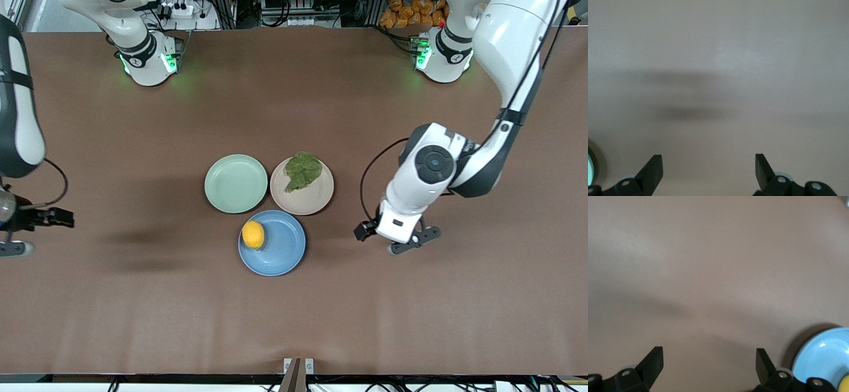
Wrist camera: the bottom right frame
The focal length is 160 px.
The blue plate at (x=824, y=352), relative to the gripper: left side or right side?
right

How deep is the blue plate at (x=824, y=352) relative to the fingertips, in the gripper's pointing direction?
around 15.7 cm

